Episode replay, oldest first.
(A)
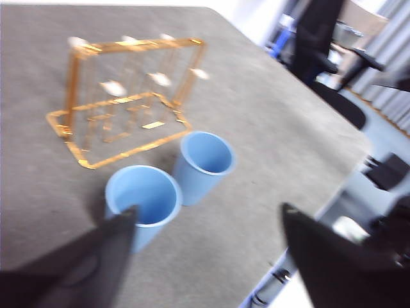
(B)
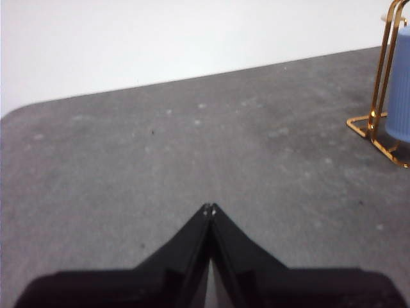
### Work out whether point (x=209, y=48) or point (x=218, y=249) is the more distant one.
point (x=209, y=48)

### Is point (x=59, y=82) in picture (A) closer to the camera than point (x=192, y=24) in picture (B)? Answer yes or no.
yes

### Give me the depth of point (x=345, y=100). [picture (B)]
~50.4 cm

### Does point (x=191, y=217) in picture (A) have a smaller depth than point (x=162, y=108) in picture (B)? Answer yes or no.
yes

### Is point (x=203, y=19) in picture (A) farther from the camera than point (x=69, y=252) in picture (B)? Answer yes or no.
yes

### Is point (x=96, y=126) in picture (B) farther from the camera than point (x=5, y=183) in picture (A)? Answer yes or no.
yes

